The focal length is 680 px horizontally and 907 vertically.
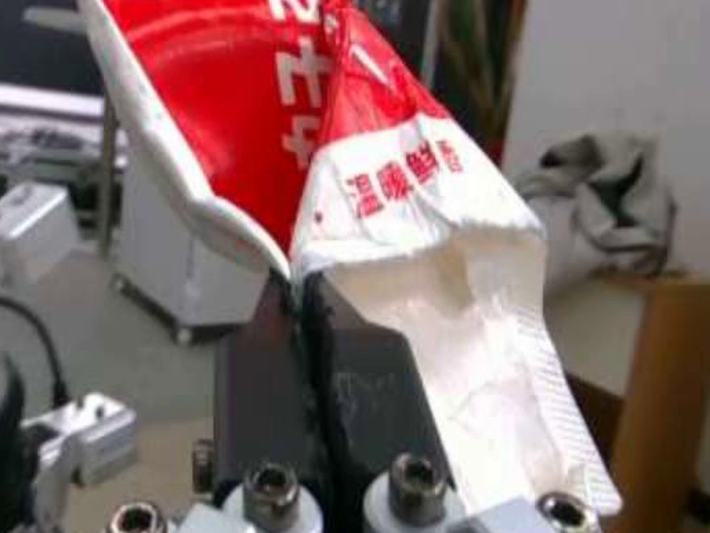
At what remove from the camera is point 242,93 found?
0.149 m

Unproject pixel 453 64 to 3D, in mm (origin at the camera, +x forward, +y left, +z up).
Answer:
(2678, -354, 571)

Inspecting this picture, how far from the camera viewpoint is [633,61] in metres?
1.859

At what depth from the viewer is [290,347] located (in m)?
0.120

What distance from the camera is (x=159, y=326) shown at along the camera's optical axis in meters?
2.145

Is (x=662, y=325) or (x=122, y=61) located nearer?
(x=122, y=61)

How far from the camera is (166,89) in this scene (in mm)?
143

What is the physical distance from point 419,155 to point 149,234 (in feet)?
6.948

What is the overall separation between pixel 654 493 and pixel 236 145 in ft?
4.619

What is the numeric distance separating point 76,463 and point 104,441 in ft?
0.063

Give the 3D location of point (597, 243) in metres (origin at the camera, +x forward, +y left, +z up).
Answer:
(1.288, -0.419, 0.028)

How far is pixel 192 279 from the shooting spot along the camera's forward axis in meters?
1.955

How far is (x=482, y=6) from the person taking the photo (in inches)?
104.41

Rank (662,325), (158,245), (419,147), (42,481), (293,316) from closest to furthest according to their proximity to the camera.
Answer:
(293,316) < (419,147) < (42,481) < (662,325) < (158,245)

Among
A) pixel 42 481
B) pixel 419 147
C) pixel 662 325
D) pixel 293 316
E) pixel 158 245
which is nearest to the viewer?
pixel 293 316

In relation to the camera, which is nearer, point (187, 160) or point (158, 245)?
point (187, 160)

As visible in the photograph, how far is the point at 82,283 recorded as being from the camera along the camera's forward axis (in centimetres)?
250.9

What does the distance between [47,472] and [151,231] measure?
1886 mm

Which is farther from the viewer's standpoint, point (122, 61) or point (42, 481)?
point (42, 481)

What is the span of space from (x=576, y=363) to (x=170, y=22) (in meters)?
1.275

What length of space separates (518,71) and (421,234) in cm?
202.9

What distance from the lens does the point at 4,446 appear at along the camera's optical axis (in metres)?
0.308

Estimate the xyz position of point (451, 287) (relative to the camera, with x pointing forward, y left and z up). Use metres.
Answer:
(0.155, -0.020, -0.004)
